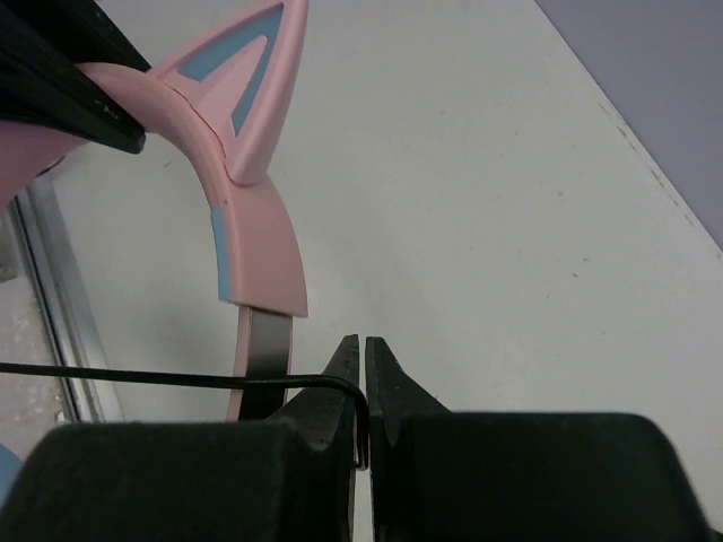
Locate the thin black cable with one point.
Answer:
(170, 376)

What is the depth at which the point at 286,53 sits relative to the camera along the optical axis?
0.364 ft

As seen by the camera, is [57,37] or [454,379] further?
[454,379]

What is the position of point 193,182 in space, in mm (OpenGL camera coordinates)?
(-190, 101, -485)

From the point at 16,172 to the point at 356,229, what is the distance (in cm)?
34.4

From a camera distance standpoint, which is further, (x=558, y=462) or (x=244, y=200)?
(x=244, y=200)

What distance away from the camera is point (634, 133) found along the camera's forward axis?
1.977 ft

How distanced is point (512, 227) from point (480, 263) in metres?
0.065

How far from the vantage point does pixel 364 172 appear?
1.705ft

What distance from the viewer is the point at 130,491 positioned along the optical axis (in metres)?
0.031

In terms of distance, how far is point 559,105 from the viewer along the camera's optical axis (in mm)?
601

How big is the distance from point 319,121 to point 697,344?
20.16 inches

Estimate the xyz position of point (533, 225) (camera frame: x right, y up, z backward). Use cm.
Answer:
(19.9, 5.8, -52.8)

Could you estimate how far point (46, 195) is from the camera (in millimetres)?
457

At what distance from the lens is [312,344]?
44.2 centimetres

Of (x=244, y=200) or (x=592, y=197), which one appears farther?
(x=592, y=197)

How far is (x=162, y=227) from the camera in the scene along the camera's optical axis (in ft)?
1.517

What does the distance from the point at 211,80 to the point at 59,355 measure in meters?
0.395
